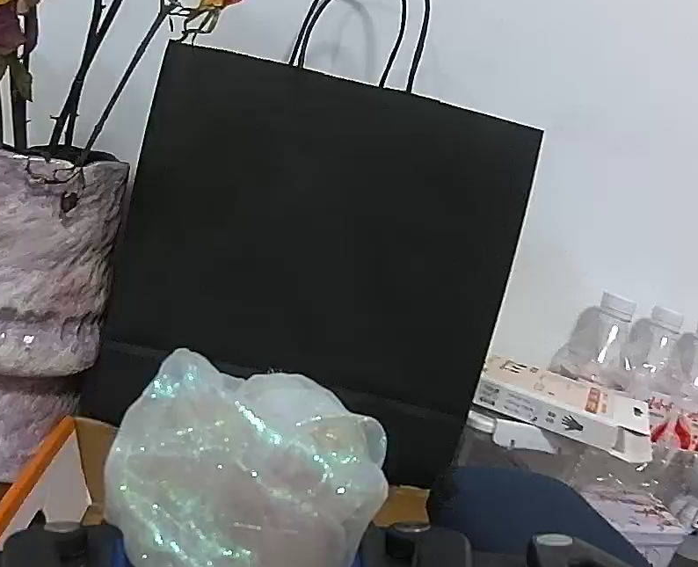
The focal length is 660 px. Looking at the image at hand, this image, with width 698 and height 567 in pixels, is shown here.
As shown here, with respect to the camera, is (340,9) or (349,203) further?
(340,9)

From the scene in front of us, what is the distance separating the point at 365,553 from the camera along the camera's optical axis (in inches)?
4.22

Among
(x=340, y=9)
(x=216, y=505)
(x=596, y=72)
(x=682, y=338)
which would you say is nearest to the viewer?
(x=216, y=505)

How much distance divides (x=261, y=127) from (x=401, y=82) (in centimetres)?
16.2

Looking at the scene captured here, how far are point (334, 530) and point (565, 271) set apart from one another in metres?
0.497

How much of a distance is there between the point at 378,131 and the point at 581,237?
0.816 ft

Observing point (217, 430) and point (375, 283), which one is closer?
point (217, 430)

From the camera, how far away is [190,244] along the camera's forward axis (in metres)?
0.404

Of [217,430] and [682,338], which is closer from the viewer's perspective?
[217,430]

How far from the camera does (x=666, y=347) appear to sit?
0.575 metres

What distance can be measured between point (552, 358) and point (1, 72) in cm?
50.0

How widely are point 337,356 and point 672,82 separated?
0.411 meters

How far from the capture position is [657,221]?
56.7cm

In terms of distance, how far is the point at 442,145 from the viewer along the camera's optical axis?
1.338 ft

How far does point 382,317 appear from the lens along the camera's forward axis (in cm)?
42.4

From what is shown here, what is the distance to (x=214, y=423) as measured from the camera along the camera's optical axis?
0.114m

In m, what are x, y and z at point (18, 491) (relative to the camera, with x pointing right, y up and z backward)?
(-0.170, -0.108, -0.297)

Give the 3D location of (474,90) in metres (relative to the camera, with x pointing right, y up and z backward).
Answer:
(0.106, 0.158, -0.520)

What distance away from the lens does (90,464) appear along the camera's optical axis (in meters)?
0.404

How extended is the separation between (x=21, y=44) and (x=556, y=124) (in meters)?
0.419

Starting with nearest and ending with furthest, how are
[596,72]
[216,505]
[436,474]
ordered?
[216,505], [436,474], [596,72]

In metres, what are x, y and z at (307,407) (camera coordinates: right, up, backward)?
(-0.008, -0.023, -0.123)

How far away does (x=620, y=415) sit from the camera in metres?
0.450
